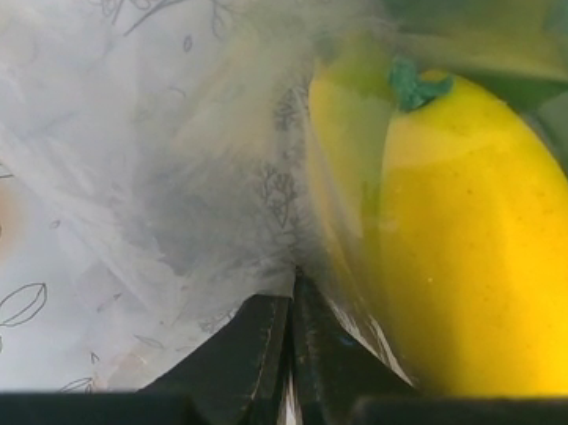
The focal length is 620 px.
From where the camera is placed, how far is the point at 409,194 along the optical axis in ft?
0.339

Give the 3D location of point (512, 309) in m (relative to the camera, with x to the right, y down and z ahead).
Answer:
(0.037, 0.016, 0.098)

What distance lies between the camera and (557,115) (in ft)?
0.391

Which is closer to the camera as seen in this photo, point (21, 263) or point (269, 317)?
point (269, 317)

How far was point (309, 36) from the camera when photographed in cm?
11.5

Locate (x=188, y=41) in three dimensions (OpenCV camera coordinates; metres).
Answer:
(-0.018, -0.032, 0.115)

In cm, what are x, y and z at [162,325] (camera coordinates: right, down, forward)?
(-3.1, 2.9, 16.1)

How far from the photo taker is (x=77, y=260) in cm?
14.8

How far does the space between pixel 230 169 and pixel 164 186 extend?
0.015 metres

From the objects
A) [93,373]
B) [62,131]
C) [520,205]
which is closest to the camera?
[520,205]

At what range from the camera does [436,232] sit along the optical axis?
0.101m

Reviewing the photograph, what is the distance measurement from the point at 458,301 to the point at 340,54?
5.0cm

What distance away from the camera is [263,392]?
79 millimetres

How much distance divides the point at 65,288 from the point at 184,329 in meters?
0.032

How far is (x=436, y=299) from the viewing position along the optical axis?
0.341 feet

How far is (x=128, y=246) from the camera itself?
14.5 cm

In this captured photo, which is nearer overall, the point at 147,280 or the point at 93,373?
the point at 147,280

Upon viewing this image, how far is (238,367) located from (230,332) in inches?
0.62

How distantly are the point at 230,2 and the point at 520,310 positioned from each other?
2.86 inches

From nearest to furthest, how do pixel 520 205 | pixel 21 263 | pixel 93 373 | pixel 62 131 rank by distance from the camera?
pixel 520 205 < pixel 62 131 < pixel 21 263 < pixel 93 373

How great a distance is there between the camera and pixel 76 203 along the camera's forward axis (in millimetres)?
138

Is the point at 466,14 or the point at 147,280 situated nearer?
the point at 466,14
